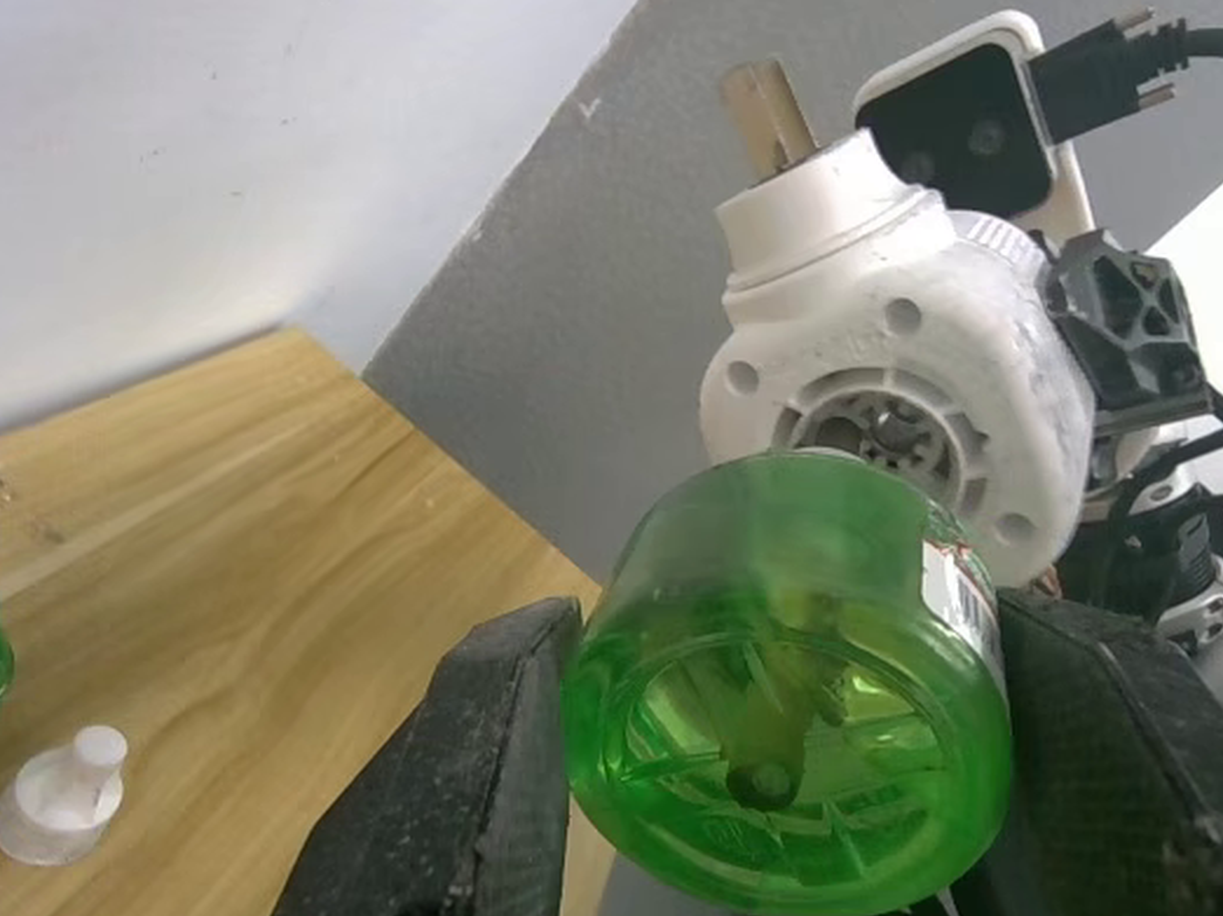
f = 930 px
<question>How wide does the hand have to open to take the small white cap near (57,795) in millimeters?</question>
<answer>27 millimetres</answer>
